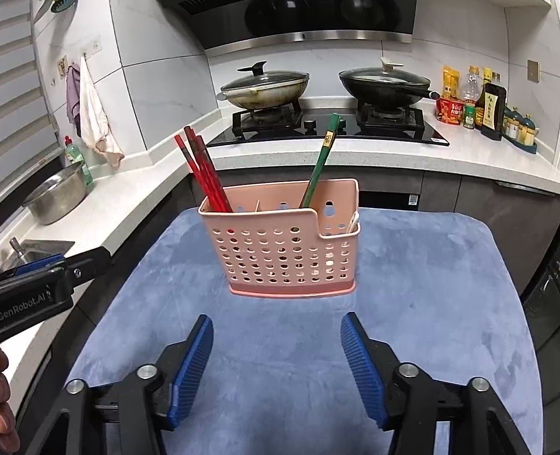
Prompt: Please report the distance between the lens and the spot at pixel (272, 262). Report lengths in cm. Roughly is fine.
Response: 32 centimetres from the camera.

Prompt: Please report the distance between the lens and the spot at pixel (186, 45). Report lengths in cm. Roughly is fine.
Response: 87 centimetres from the camera.

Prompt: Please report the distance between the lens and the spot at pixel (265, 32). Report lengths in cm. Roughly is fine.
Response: 87 centimetres from the camera.

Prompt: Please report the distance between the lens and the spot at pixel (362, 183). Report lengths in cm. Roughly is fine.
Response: 68 centimetres from the camera.

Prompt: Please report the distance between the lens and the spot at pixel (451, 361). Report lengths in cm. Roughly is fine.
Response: 24 centimetres from the camera.

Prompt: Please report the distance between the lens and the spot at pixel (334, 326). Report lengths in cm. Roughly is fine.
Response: 31 centimetres from the camera.

